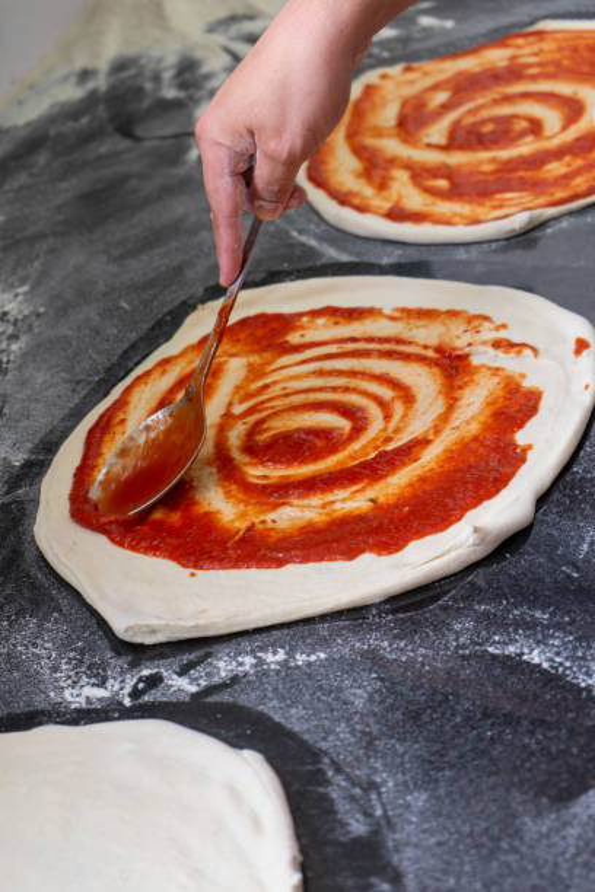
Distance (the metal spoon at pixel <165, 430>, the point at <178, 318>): 181 millimeters
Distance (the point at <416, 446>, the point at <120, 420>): 191 millimeters
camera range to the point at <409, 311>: 941 millimeters
